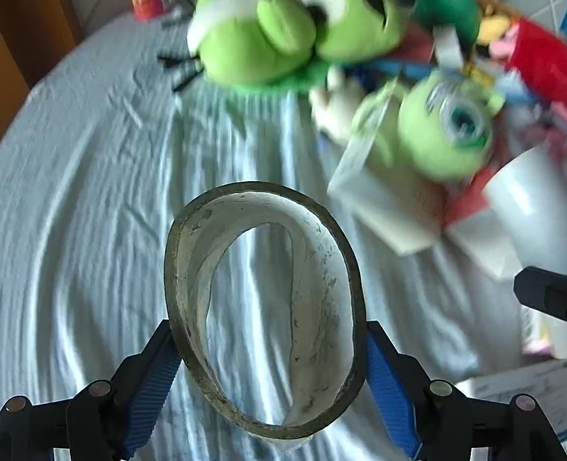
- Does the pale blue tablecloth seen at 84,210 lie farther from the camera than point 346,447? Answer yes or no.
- yes
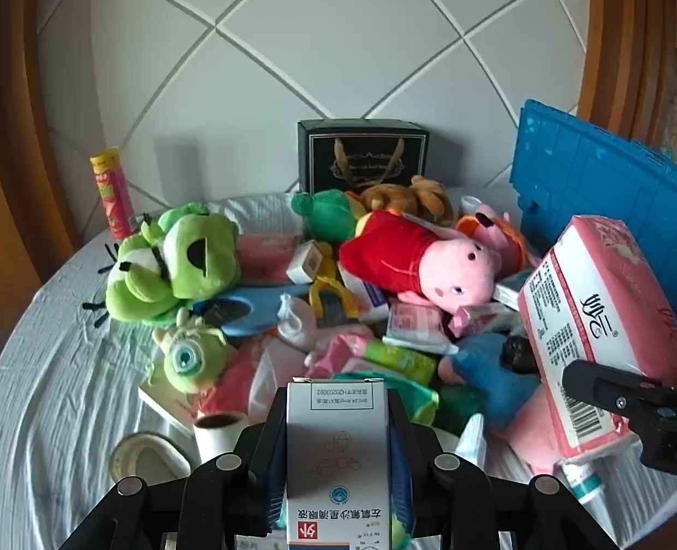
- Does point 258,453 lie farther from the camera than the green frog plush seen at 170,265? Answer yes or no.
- no
